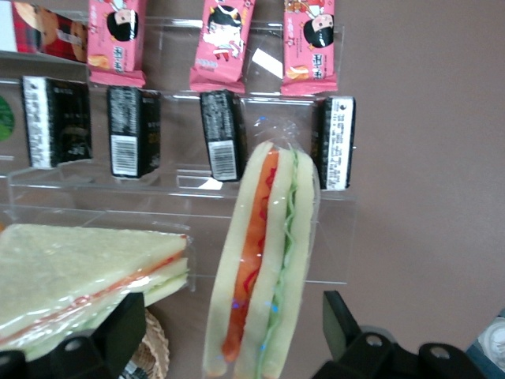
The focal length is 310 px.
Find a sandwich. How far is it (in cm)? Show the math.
Position in the image: (263, 260)
Opposite edges: (221, 255), (306, 273)
Size in pixels = √((306 − 221)² + (273 − 255)²) = 87 px
Physical size ≈ 5.3 cm
Depth = focal length × physical size / size in pixels = 310 × 5.3 / 87 = 18.9 cm
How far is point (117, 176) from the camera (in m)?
0.254
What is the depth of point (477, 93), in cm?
36.2
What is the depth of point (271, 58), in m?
0.355
